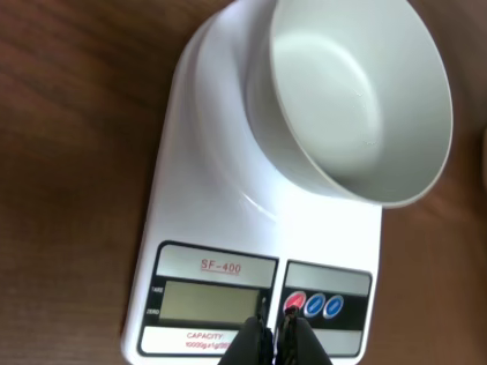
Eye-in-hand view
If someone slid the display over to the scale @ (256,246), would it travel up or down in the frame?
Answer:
up
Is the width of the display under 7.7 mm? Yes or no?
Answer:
no
